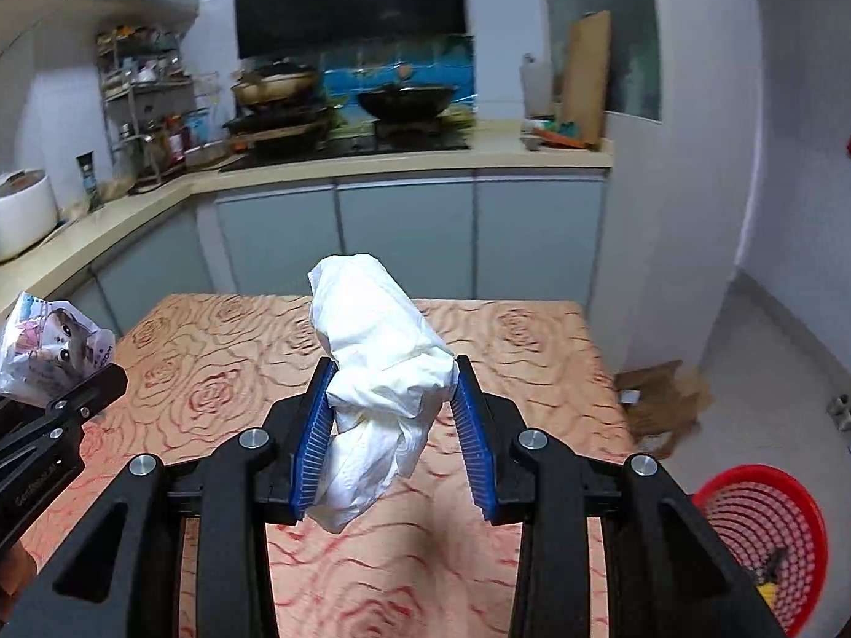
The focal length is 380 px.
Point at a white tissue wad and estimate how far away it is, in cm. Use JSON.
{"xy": [388, 389], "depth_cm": 9.4}
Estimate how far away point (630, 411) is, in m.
0.811
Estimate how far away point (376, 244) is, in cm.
102.9
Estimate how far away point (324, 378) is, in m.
0.104
